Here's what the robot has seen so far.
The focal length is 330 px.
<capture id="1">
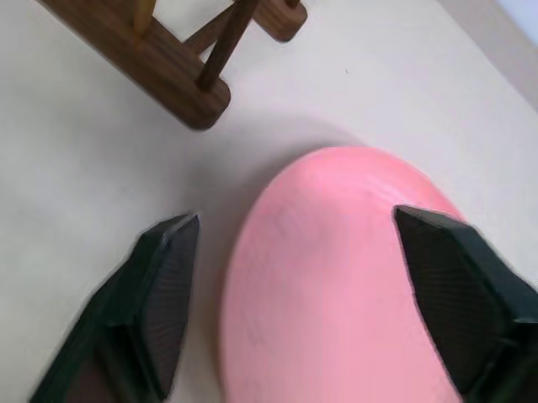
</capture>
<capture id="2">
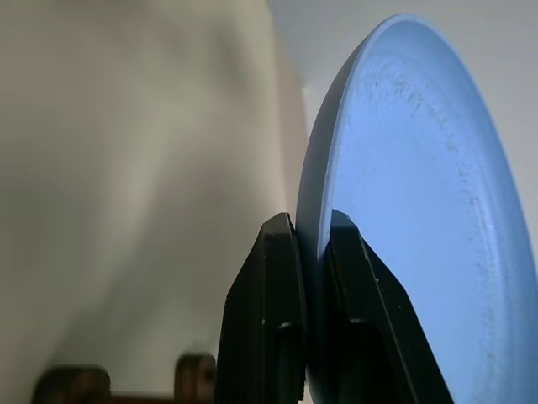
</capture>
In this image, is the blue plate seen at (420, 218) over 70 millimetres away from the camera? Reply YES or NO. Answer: YES
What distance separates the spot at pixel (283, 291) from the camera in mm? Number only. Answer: 63
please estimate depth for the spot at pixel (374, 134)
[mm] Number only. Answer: 137
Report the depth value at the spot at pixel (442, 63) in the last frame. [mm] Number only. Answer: 164
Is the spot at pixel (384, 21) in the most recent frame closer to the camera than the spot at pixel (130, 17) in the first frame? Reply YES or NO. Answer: YES
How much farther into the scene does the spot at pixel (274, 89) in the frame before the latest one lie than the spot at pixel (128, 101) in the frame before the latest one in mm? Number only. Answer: 43
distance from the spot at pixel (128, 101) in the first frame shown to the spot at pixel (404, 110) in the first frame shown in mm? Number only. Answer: 198
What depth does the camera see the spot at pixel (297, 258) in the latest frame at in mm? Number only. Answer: 70
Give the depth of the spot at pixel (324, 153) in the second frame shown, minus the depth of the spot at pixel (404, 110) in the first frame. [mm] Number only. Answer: -177
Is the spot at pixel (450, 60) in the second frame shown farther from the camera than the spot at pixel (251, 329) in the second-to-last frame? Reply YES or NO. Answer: YES
